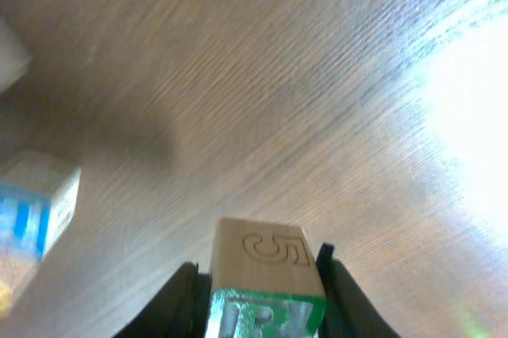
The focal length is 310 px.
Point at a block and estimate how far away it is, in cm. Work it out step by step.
Location: (267, 304)
Edge pixels: (212, 277), (322, 285)
Size in the image = sqrt((322 - 212)^2 + (285 - 277)^2) = 110 px
Physical size ≈ 2.7 cm
Distance from the camera = focal length * physical size / size in the image = 310 * 2.7 / 110 = 7.6 cm
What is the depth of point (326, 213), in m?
0.18
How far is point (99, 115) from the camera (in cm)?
15.4
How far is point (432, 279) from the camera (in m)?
0.21
